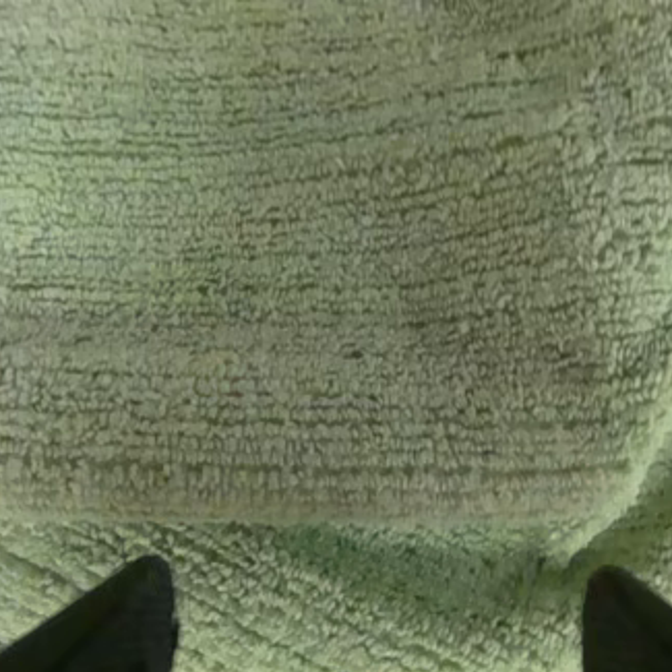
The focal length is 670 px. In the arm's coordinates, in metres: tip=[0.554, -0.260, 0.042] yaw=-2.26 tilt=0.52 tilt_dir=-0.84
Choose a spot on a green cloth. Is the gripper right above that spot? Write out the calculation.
Green cloth: pixel (325, 296)
Where the gripper would land: (361, 569)
Error right in the image ≈ -0.008 m
Error up in the image ≈ 0.052 m
Image right, in the arm's axes = (cos(yaw), sin(yaw)) = (cos(-2.26), sin(-2.26)) = (-0.636, -0.772)
Image up, in the arm's axes = (-sin(yaw), cos(yaw)) = (0.772, -0.636)
Move = error right * image right + error up * image up = -0.008 * (-0.636, -0.772) + 0.052 * (0.772, -0.636) = (0.045, -0.027) m
New position = tip + move = (0.554, -0.260) + (0.045, -0.027) = (0.599, -0.287) m
Length of the move = sqrt(0.045^2 + (-0.027)^2) = 0.052 m
Lined up (within 0.02 m)? 0.052 >= 0.02, so no
